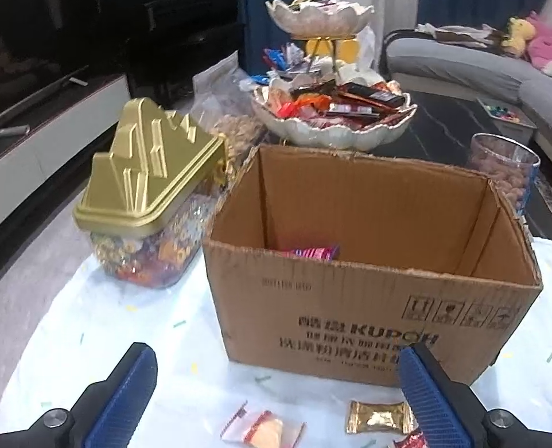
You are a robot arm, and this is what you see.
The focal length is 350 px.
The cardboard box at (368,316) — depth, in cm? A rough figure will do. Around 23 centimeters.
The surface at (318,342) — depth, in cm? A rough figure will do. Around 26 centimeters.
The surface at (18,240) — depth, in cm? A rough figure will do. Around 111 centimeters.
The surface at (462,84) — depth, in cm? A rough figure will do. Around 162 centimeters.
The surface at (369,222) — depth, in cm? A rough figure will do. Around 36 centimeters.
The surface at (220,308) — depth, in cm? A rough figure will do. Around 27 centimeters.
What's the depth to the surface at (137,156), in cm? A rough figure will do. Around 36 centimeters.
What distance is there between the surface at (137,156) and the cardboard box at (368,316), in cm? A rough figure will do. Around 29 centimeters.
